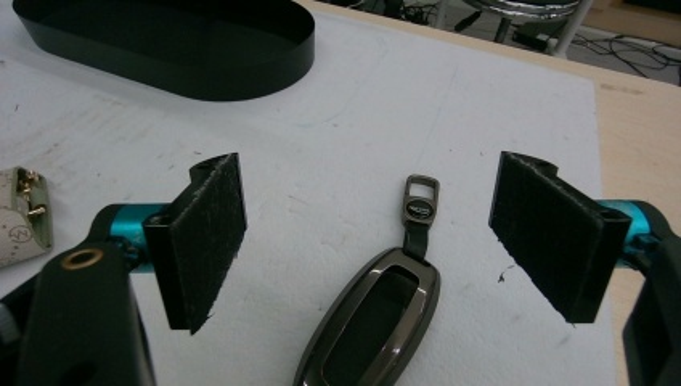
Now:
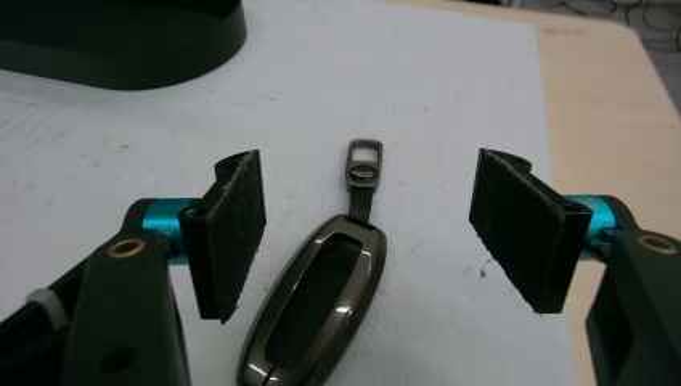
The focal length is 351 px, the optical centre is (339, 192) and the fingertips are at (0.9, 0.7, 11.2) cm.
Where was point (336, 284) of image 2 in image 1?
[390, 315]
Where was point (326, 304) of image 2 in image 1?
[382, 334]
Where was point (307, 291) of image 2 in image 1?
[364, 318]
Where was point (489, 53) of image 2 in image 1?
[545, 103]
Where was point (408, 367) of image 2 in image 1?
out of view
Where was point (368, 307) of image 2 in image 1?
[420, 342]
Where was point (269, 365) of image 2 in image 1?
out of view
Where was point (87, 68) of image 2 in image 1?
[170, 76]
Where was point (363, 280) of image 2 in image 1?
[418, 315]
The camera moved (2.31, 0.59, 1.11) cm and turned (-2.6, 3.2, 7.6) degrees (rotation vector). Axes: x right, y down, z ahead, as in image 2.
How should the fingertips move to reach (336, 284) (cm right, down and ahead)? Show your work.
Same point in image 1: (390, 315)
Lens distortion: small
With the camera's turn undone = (390, 315) rotated by (2.6, -3.2, -7.6) degrees = (384, 290)
Shift in x = 384 - 336 = 48 px
Pixels from centre = 384 - 339 = 45 px
Depth = (focal length · move right - pixels from centre · move ahead) / shift = (351 · 2.31 - 45 · 1.11) / 48 = (810.81 - 49.95) / 48 = 760.86 / 48 = 15.9 cm
Right of the camera = (x - centre x) · depth / focal length = (336 - 339) · 15.9 / 351 = -0.1 cm
Down from the camera = (y - centre y) · depth / focal length = (284 - 192) · 15.9 / 351 = 4.2 cm
From the fingertips = (right, down, depth) - fingertips = (-0.1, 4.2, 15.9) - (0.9, 0.7, 11.2) = (-1.0, 3.5, 4.7) cm
Between the fingers? no
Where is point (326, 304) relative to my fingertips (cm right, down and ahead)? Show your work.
Same point in image 1: (382, 334)
Lens distortion: small
With the camera's turn undone = (382, 334) rotated by (2.6, -3.2, -7.6) degrees = (379, 310)
Shift in x = 379 - 326 = 53 px
Pixels from centre = 379 - 339 = 40 px
Depth = (focal length · move right - pixels from centre · move ahead) / shift = (351 · 2.31 - 40 · 1.11) / 53 = (810.81 - 44.4) / 53 = 766.41 / 53 = 14.5 cm
Right of the camera = (x - centre x) · depth / focal length = (326 - 339) · 14.5 / 351 = -0.5 cm
Down from the camera = (y - centre y) · depth / focal length = (304 - 192) · 14.5 / 351 = 4.6 cm
From the fingertips = (right, down, depth) - fingertips = (-0.5, 4.6, 14.5) - (0.9, 0.7, 11.2) = (-1.4, 3.9, 3.3) cm
Between the fingers? no
